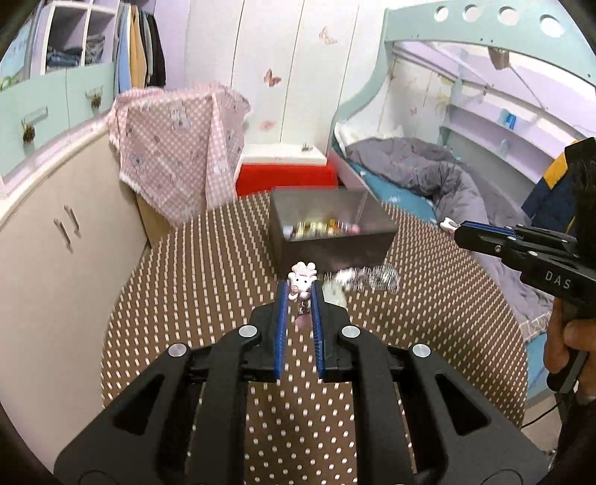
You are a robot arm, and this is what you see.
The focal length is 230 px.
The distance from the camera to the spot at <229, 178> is 3 feet.
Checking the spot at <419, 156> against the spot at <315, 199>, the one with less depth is the spot at <315, 199>.
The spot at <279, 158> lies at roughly 5 feet from the camera.
